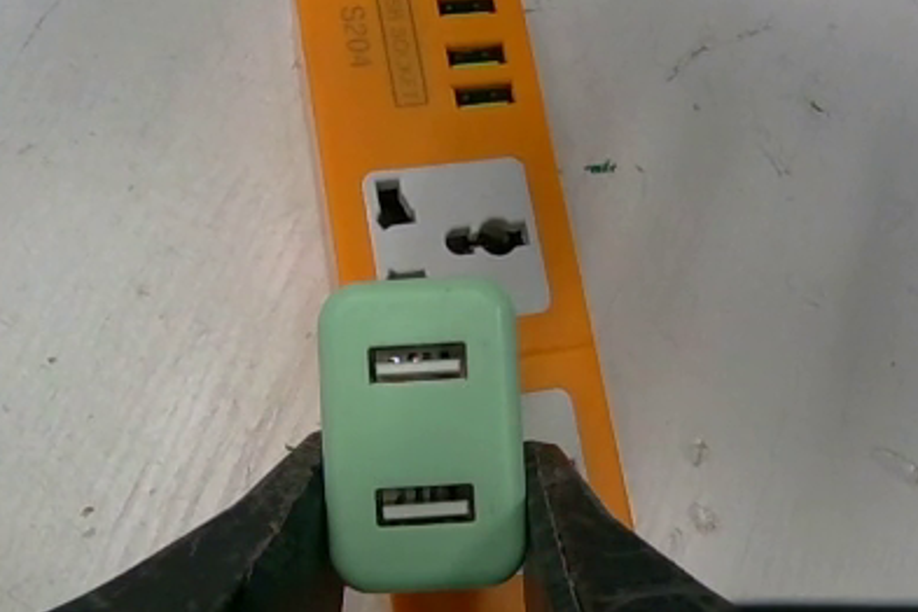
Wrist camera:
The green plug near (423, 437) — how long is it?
Around 1.5 inches, longest side.
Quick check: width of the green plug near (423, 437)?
1.0 inches, roughly.
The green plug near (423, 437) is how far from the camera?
Around 4.6 inches.
